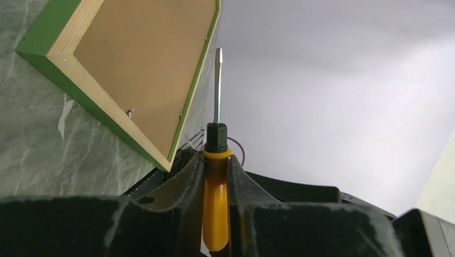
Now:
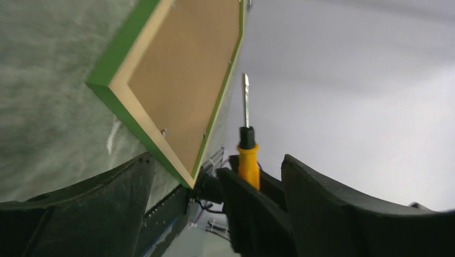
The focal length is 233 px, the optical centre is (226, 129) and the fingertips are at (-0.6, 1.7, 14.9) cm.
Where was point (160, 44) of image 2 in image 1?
[118, 12]
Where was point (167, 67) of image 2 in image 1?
[129, 39]
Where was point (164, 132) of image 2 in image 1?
[130, 113]
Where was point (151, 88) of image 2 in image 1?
[109, 62]
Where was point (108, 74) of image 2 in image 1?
[46, 42]
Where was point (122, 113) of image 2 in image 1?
[72, 90]
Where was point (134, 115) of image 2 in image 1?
[89, 93]
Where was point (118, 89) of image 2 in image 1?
[61, 61]
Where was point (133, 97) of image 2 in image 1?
[84, 72]
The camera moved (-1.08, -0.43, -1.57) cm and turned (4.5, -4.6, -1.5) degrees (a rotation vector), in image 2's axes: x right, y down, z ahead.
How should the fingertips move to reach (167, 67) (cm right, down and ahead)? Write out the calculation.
Match in image 1: (129, 39)
Lens distortion: small, but the parallax is too slight for a reliable depth
Depth by eye ≈ 25.9 cm
Right of the camera = (x - centre x) × depth / focal length = (167 - 226) × 25.9 / 233 = -6.6 cm
Down from the camera = (y - centre y) × depth / focal length = (67 - 129) × 25.9 / 233 = -6.9 cm
From the fingertips = (right, down, depth) - fingertips = (-6.6, -6.9, 25.9) - (-0.6, 1.7, 14.9) = (-6.0, -8.6, 11.0) cm
Between the fingers? no
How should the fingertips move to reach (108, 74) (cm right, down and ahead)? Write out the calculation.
Match in image 1: (46, 42)
Lens distortion: small
Without the rotation = (46, 42) rotated by (-4.5, 4.6, 1.5) degrees = (80, 62)
Disparity in x = 80 - 108 = -28 px
Pixels from centre = 80 - 226 = -146 px
Depth = (focal length × move right - pixels from centre × move ahead) / disparity = (233 × (-1.08) - (-146) × (-1.57)) / (-28) = (-251.64 - 229.22) / (-28) = -480.86 / (-28) = 17.2 cm
Right of the camera ≈ -8.8 cm
Down from the camera ≈ -4.2 cm
From the fingertips = (right, down, depth) - fingertips = (-8.8, -4.2, 17.2) - (-0.6, 1.7, 14.9) = (-8.2, -5.9, 2.3) cm
Between the fingers? no
